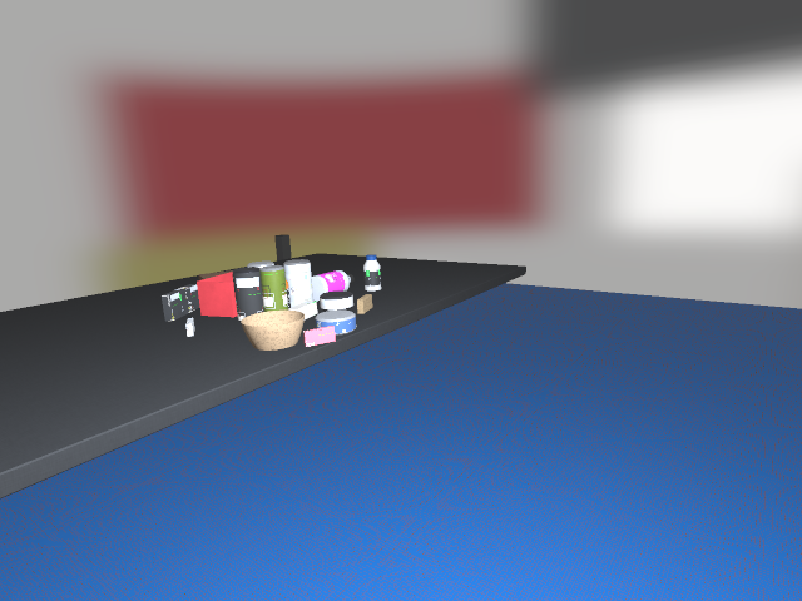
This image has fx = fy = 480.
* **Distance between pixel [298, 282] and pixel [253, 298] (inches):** 5.0
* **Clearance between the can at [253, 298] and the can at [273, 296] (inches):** 1.7
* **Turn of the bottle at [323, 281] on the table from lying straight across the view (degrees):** 56
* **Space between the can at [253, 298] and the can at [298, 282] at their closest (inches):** 2.7
